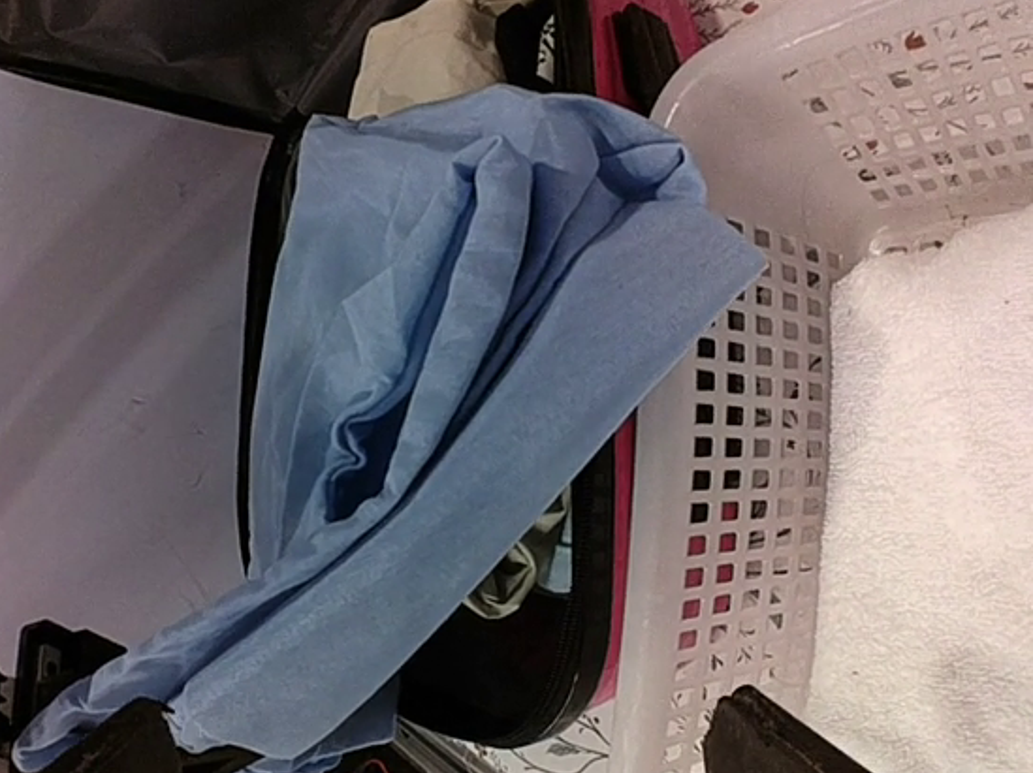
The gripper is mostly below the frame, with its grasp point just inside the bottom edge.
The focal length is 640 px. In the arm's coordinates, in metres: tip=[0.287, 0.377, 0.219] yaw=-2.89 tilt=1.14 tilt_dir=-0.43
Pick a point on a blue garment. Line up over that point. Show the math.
Blue garment: at (508, 258)
Going straight down, the gripper lands at: (866, 597)
Error right in the picture ≈ -0.015 m
Error up in the picture ≈ 0.091 m
Picture right, in the arm's axes = (cos(yaw), sin(yaw)) = (cos(-2.89), sin(-2.89)) = (-0.969, -0.249)
Picture up, in the arm's axes = (-sin(yaw), cos(yaw)) = (0.249, -0.969)
Move = error right · picture right + error up · picture up = -0.015 · (-0.969, -0.249) + 0.091 · (0.249, -0.969) = (0.037, -0.084) m
New position = tip + move = (0.287, 0.377) + (0.037, -0.084) = (0.324, 0.293) m
Length of the move = √(0.037² + (-0.084)²) = 0.092 m
Lined up already (within 0.02 m)? 0.092 ≥ 0.02, so no
